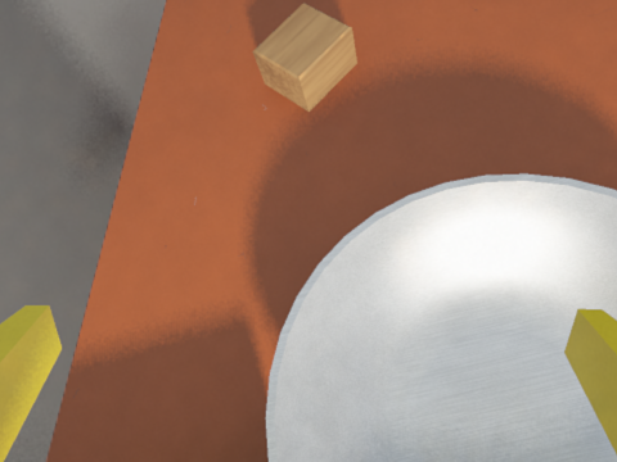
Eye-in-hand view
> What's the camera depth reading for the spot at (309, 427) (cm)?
About 19.1 cm.
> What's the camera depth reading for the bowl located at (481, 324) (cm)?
About 21.6 cm.
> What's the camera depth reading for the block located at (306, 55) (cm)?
About 26.3 cm.
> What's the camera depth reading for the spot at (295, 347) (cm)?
About 19.3 cm.
